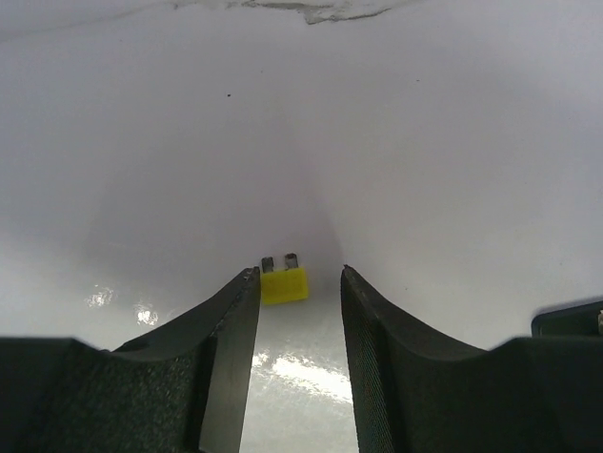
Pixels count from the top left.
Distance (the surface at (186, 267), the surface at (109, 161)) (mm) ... 51
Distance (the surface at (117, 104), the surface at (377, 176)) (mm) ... 104
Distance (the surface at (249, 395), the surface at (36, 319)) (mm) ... 93
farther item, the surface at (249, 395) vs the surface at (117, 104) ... surface at (249, 395)
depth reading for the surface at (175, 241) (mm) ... 149
